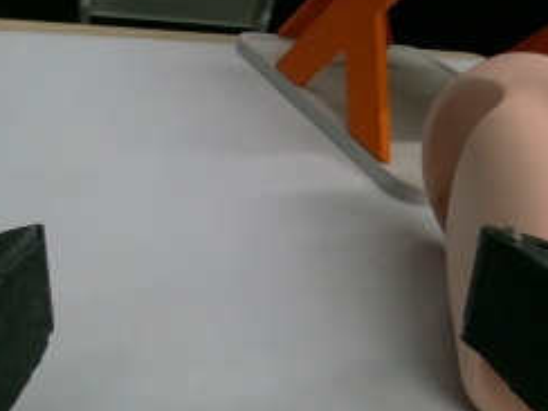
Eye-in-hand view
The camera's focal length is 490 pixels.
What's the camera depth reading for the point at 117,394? ~154 millimetres
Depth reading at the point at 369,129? ~317 millimetres
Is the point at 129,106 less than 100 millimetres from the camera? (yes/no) no
